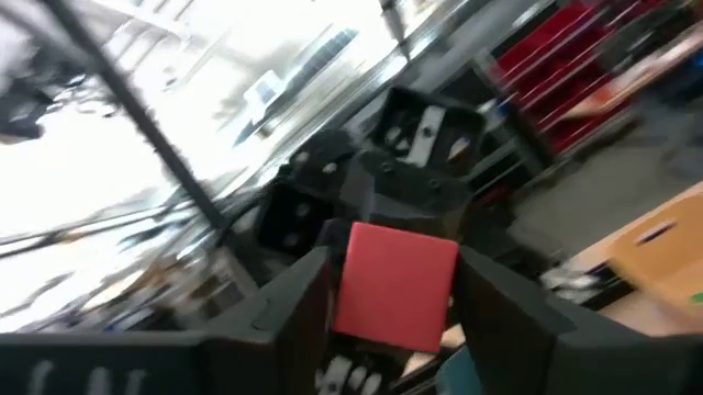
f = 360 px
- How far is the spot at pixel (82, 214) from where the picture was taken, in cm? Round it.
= 331
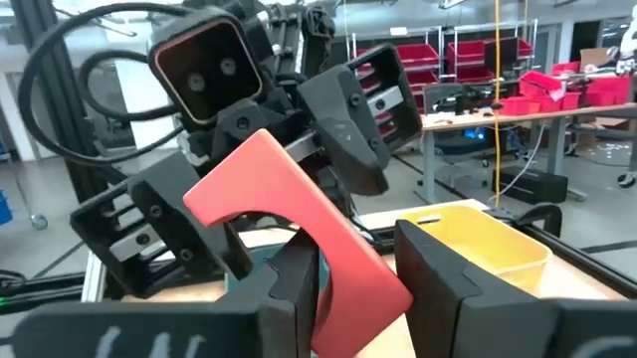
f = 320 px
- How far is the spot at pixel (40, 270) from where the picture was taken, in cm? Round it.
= 226
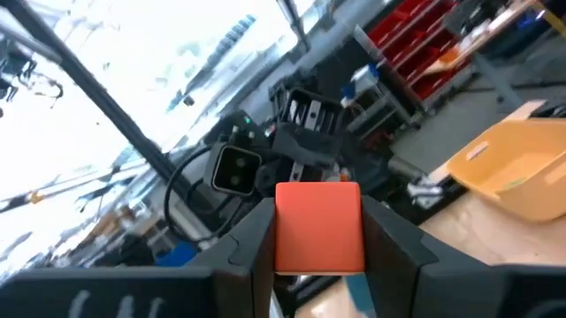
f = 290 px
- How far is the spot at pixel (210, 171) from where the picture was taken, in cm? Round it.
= 28
